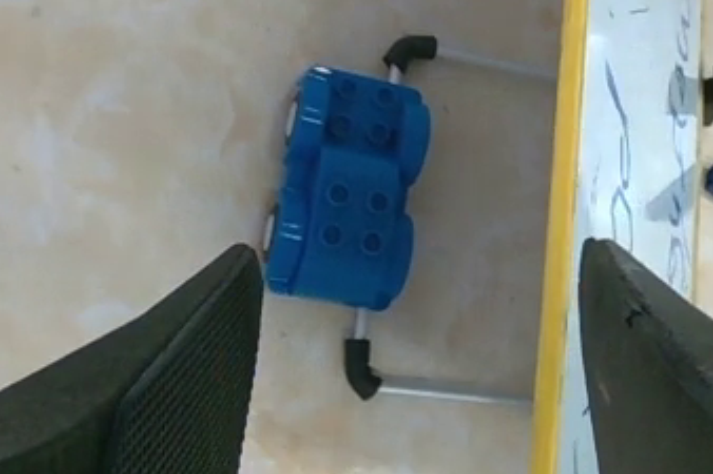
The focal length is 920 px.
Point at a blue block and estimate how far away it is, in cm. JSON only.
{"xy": [357, 135], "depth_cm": 37.7}
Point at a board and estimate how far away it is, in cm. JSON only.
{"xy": [631, 24], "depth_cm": 28.8}
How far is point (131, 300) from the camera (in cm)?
35.9
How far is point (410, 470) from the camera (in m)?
0.380
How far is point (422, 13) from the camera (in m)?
0.420
